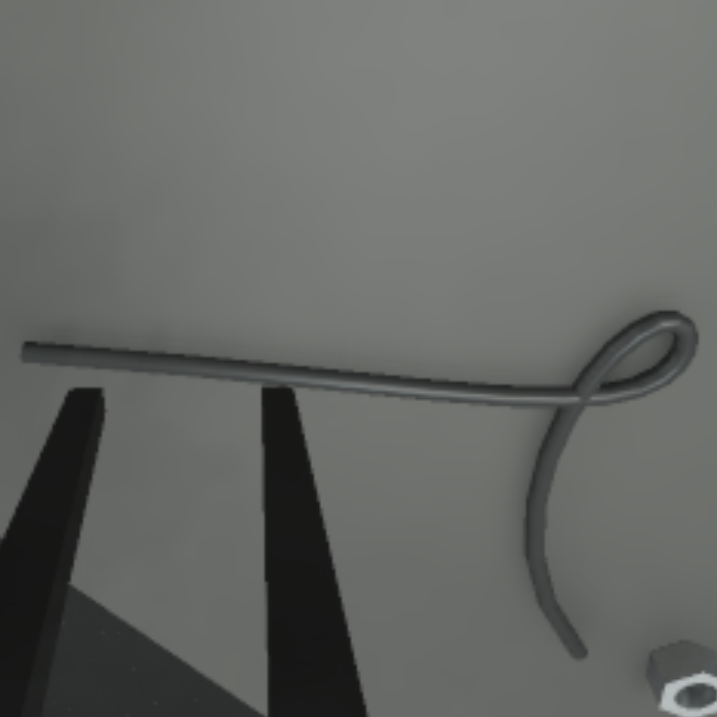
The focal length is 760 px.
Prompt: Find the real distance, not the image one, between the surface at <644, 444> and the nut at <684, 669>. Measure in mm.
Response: 108 mm

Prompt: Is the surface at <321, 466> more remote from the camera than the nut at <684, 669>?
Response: no

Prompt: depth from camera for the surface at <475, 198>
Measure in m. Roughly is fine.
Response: 0.22 m

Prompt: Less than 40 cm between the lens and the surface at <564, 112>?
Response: yes

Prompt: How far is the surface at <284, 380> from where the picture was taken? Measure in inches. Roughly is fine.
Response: 10 in

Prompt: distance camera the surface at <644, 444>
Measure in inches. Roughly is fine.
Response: 11 in

